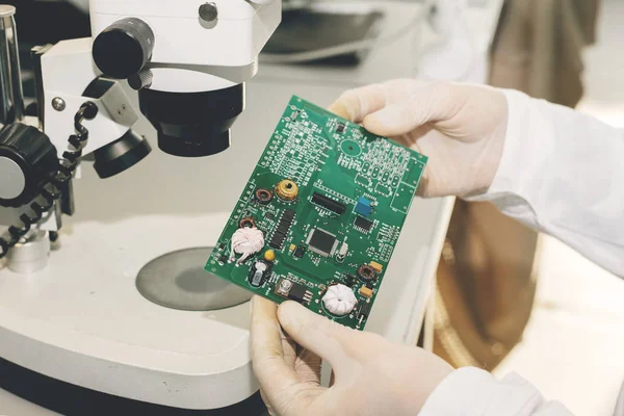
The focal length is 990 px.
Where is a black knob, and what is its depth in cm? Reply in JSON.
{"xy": [124, 48], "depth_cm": 59.3}
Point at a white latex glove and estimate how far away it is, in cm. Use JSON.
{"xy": [436, 129], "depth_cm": 85.2}
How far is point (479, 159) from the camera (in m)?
0.849
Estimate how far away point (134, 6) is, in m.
0.612
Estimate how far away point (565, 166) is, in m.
0.832
